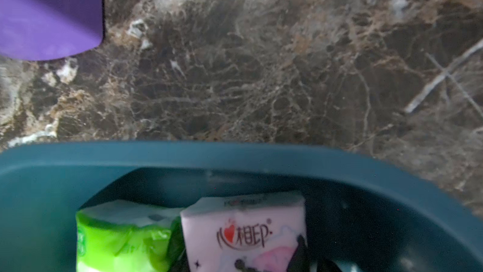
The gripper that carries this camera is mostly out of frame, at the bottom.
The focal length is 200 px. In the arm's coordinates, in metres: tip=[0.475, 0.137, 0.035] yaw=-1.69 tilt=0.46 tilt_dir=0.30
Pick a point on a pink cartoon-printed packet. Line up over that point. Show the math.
Pink cartoon-printed packet: at (247, 264)
Spot straight below the gripper: (252, 267)
Gap right in the image ≈ 0.002 m
Gap up in the image ≈ 0.014 m
Image right, in the arm's axes = (cos(yaw), sin(yaw)) = (cos(-1.69), sin(-1.69)) = (-0.119, -0.993)
Image up, in the arm's axes = (-sin(yaw), cos(yaw)) = (0.993, -0.119)
Move = gap right × image right + gap up × image up = 0.002 × (-0.119, -0.993) + 0.014 × (0.993, -0.119) = (0.014, -0.004) m
Target = tip + move = (0.475, 0.137) + (0.014, -0.004) = (0.489, 0.133) m
Length of the move = √(0.014² + (-0.004)²) = 0.015 m
Already lined up (within 0.02 m)? 0.015 < 0.02, so yes
